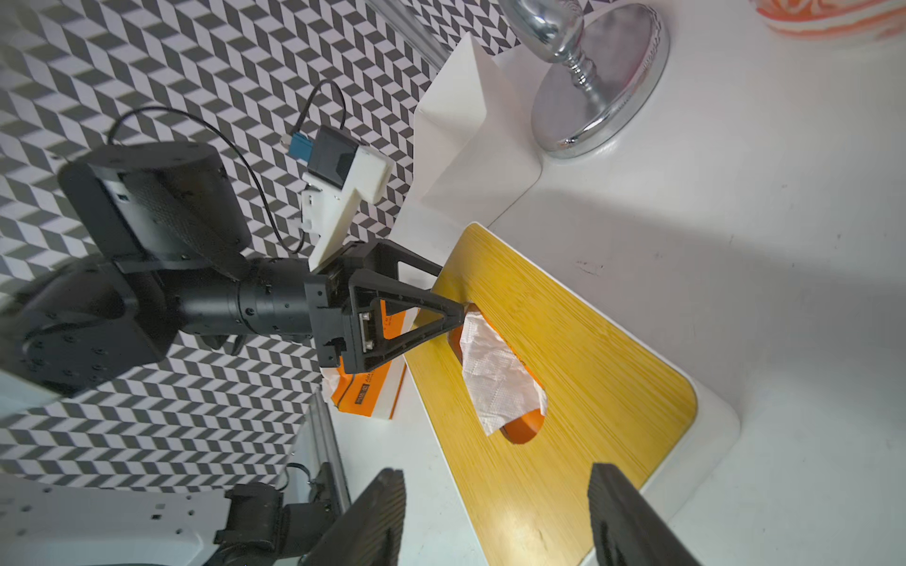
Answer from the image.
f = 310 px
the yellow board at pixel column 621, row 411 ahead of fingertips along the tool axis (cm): 3
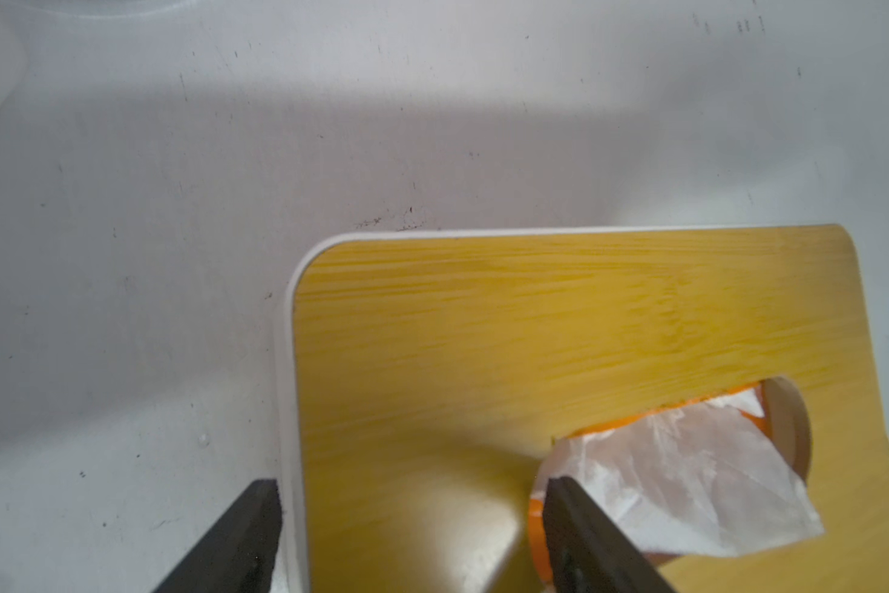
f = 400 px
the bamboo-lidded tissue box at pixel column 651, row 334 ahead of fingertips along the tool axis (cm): 3
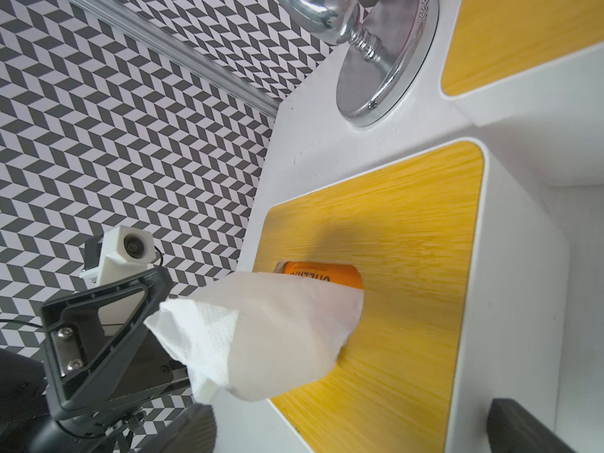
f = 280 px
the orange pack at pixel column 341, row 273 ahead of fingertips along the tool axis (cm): 6
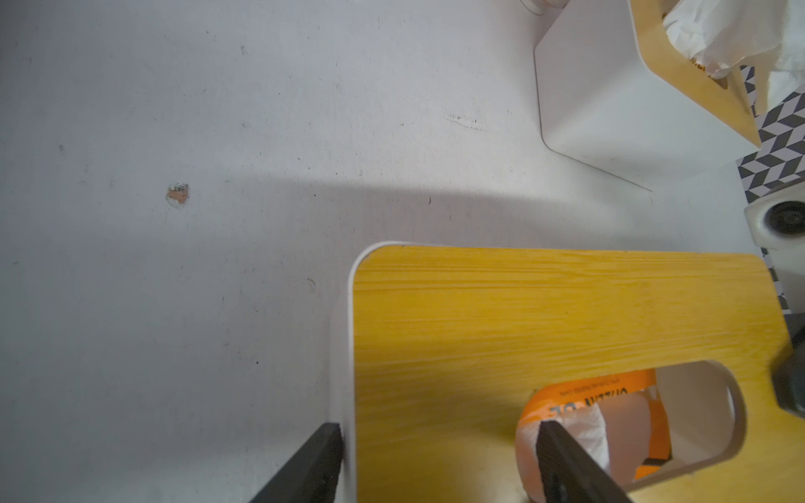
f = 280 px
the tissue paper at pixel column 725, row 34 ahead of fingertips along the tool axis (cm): 22
